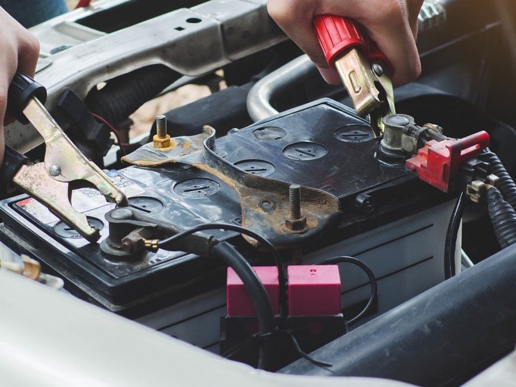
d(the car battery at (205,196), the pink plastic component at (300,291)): 95 mm
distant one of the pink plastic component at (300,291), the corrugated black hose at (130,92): The corrugated black hose
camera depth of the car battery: 767 mm
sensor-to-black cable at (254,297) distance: 678 mm
